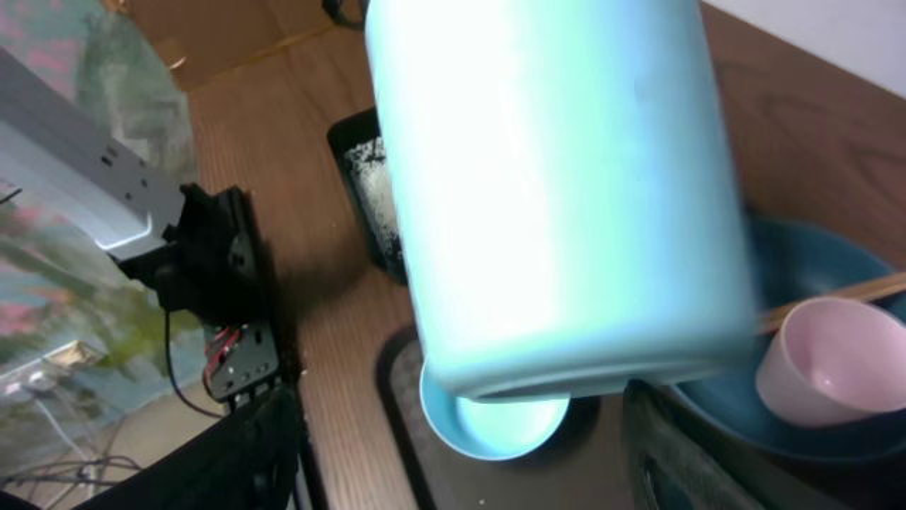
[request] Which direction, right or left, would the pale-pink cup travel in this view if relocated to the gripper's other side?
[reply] Left
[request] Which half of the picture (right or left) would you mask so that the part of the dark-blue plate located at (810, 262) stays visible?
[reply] Left
